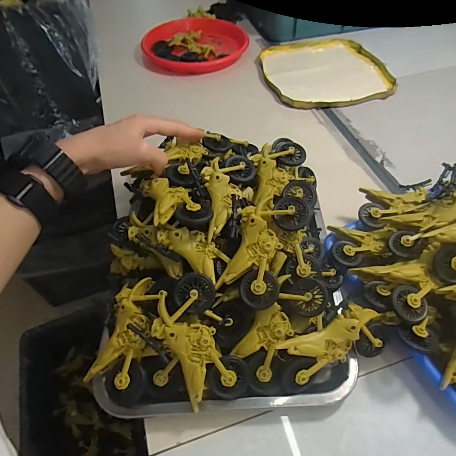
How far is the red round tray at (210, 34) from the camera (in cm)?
77.6
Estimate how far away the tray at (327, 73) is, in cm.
72.2
